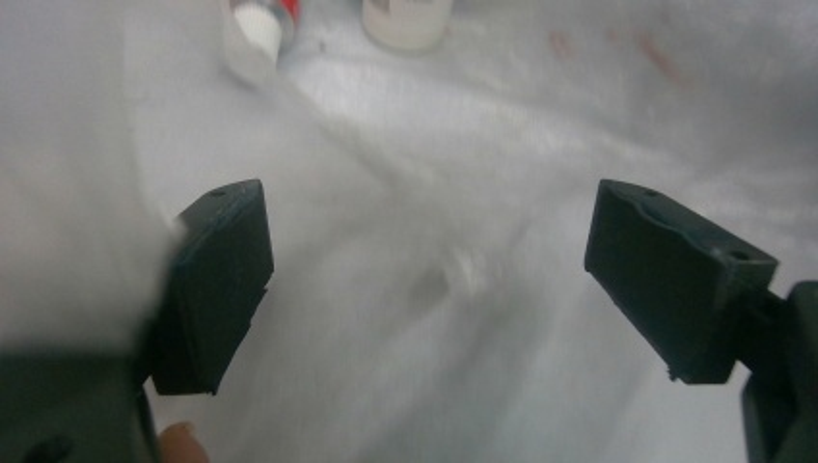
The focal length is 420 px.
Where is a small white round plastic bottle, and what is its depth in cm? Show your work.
Location: (404, 24)
Edge pixels: (363, 25), (446, 25)
Size in pixels = 446 - 363 = 83 px
Real size ≈ 3.0 cm
Depth = focal length × real size / size in pixels = 420 × 3.0 / 83 = 15.2 cm
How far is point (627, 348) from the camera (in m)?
0.112
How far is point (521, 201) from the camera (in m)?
0.127
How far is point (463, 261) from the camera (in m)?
0.115
